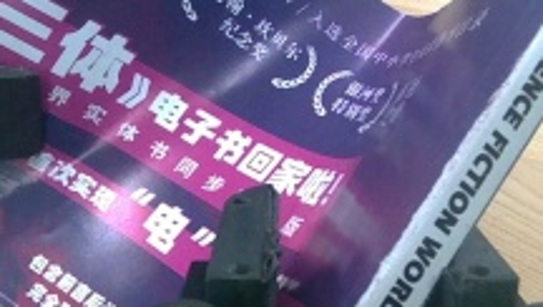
**What's the z-distance of the spot at pixel <142, 157> from the camera in centimeters?**
roughly 13.7 centimetres

**What's the z-distance of the purple magazine near <174, 64> from the camera in centimeters?**
roughly 14.5 centimetres

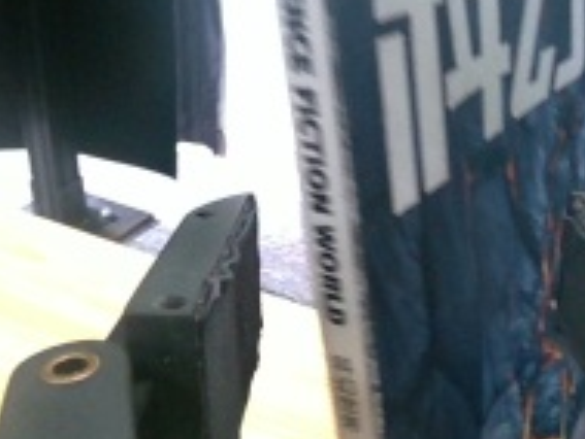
**What's the z-distance of the magazine near <506, 146> from the camera in centimeters?**
roughly 10.4 centimetres

**What's the z-distance of the spot at pixel <323, 193> from the camera in centimeters?**
roughly 6.6 centimetres

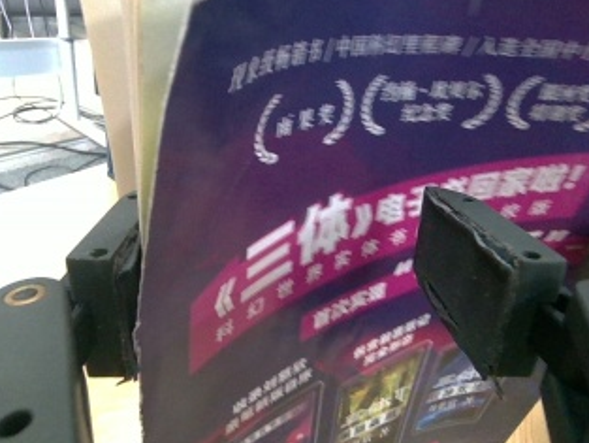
**What's the z-distance of the spot at pixel <132, 428> from the camera in centimeters?**
roughly 23.8 centimetres

**What's the z-distance of the spot at pixel <548, 302> from the camera in centimeters?**
roughly 7.9 centimetres

